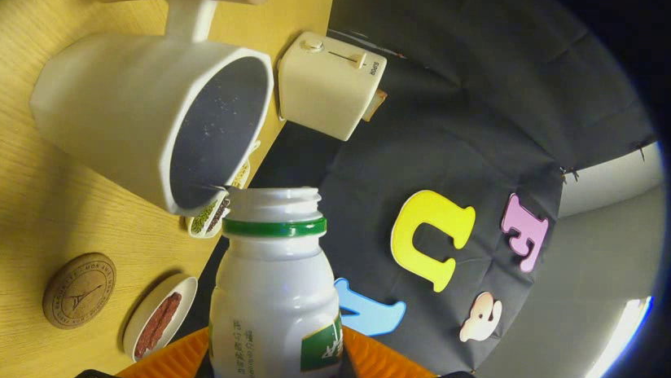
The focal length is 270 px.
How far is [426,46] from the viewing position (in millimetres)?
747

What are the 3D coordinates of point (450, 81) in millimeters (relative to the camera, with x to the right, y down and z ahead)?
(457, -472, 876)

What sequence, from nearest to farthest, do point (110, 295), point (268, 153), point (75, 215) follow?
1. point (75, 215)
2. point (110, 295)
3. point (268, 153)

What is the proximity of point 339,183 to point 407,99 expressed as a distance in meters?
0.422

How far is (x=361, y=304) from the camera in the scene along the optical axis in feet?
2.354

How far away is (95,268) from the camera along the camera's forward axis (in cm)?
13.2

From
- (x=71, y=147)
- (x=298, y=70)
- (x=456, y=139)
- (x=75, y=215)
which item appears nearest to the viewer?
(x=71, y=147)

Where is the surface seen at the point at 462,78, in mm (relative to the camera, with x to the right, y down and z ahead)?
(492, -475, 830)

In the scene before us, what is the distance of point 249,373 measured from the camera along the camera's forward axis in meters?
0.072

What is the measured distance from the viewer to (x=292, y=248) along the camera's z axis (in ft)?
0.274

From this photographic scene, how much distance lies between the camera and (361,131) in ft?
2.584

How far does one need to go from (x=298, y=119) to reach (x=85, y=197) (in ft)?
1.426

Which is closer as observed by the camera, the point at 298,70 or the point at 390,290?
the point at 298,70

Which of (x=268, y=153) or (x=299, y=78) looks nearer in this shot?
(x=299, y=78)

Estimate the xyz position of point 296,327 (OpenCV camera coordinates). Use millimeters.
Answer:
(-11, 52, 76)

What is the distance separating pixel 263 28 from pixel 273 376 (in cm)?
35.4

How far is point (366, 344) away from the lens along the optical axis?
0.106 metres

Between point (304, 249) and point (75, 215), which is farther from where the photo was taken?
point (75, 215)

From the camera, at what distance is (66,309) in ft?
0.312

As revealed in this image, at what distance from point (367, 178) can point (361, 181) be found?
2.1 cm

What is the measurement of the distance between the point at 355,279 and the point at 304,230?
0.699 meters

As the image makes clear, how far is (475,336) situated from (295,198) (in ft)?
3.731

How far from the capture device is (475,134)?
0.899 metres
